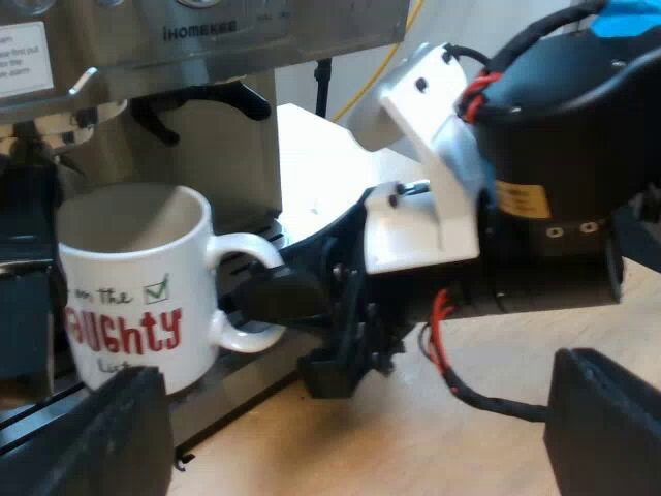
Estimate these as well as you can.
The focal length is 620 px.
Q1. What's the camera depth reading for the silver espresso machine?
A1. That's 25.0 cm.

